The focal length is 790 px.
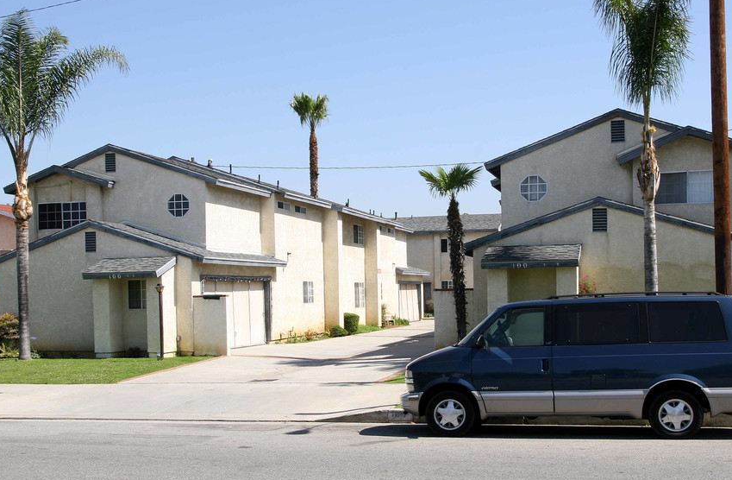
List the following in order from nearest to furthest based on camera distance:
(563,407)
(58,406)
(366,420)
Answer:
(563,407) < (366,420) < (58,406)

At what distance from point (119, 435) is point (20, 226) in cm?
1327

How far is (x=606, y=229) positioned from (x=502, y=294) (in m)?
3.33

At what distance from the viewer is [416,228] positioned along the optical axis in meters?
53.3

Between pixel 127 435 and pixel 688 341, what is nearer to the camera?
pixel 688 341

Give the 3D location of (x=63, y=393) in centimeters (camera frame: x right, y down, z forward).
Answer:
(-625, 317, 1664)

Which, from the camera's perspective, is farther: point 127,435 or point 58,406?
point 58,406

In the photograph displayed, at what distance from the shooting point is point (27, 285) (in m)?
23.0

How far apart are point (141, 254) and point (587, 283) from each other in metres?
13.1

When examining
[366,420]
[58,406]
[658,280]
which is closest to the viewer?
[366,420]

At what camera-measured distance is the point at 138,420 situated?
44.5 feet

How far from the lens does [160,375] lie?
1925cm

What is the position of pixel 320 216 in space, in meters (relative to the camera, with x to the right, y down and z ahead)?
(-1.97, -1.02, 34.28)

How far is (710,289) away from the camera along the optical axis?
66.7ft

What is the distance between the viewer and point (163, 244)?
23.9m

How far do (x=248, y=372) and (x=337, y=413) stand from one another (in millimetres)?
7031

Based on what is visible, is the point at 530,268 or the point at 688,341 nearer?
the point at 688,341

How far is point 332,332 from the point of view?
33.3 m

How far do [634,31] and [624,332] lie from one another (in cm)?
1042

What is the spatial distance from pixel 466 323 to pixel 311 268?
11728mm

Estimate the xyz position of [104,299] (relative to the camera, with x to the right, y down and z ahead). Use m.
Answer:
(-7.70, 1.74, 23.66)

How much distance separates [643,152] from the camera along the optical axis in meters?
18.4

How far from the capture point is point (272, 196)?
29.8 m
